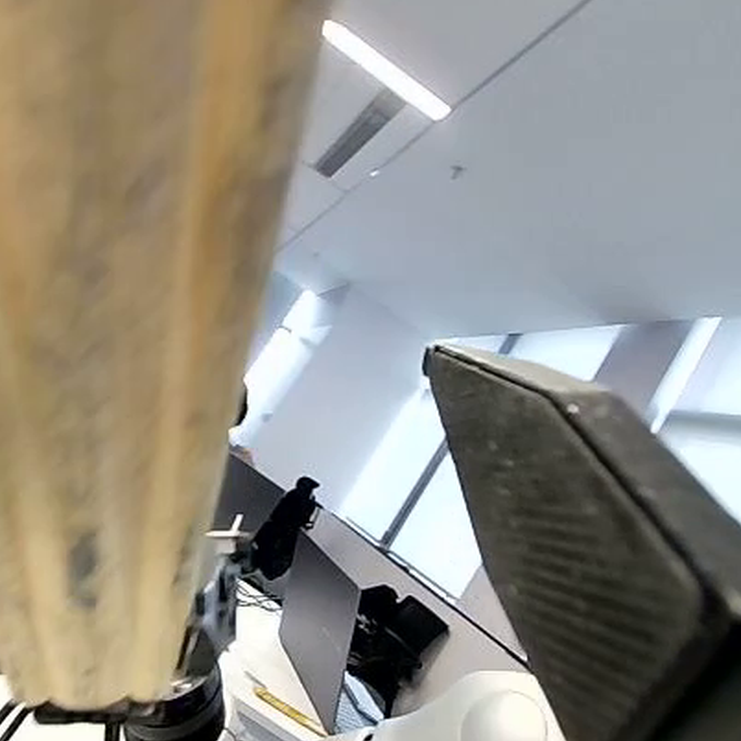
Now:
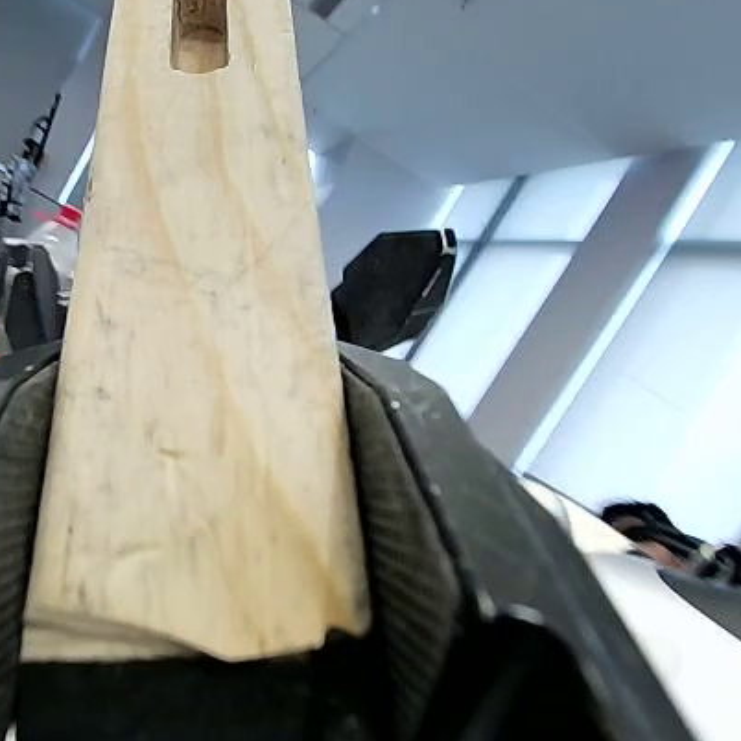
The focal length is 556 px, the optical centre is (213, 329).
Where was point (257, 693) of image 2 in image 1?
moved
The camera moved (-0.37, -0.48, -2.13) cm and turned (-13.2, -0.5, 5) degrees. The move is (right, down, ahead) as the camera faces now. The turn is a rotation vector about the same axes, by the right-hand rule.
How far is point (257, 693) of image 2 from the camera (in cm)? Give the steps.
Same point in image 1: it moved, so can't triangulate
Estimated depth ≈ 6.3 cm
